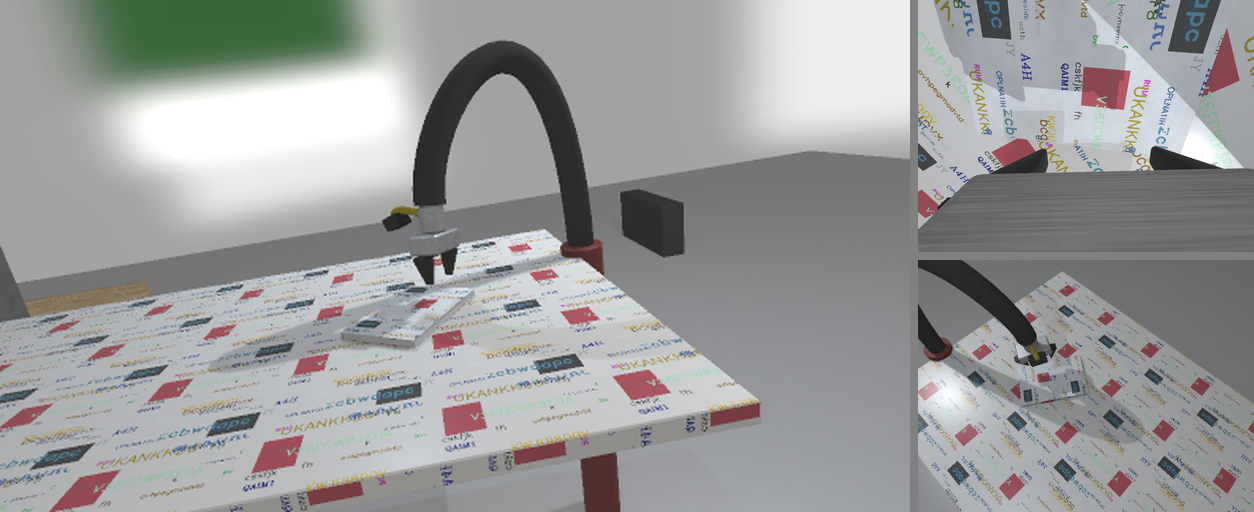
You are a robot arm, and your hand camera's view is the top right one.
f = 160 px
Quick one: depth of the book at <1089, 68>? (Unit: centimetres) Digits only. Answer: 13.5
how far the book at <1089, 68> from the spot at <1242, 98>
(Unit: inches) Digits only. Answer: 5.6
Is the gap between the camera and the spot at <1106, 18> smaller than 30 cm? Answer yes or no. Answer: Yes.
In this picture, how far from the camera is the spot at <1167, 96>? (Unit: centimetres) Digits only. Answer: 13.6
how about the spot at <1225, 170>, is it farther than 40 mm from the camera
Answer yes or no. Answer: Yes.
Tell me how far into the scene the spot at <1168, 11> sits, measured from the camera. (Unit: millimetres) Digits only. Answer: 113
